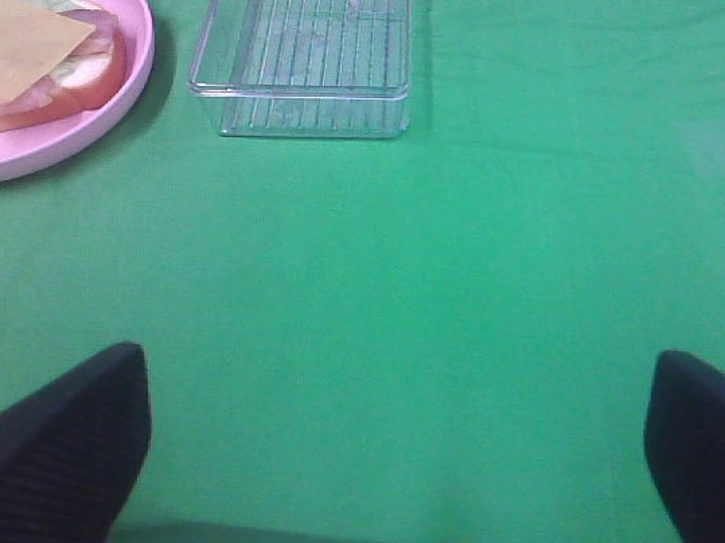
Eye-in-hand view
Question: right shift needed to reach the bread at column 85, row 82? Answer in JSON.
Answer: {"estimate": false}

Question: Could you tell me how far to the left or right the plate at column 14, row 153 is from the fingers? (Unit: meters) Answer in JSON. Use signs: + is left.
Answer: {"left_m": 0.230}

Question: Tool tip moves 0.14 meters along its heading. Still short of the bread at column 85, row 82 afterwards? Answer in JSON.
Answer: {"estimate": true}

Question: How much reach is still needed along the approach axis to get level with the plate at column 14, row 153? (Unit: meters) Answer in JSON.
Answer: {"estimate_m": 0.304}

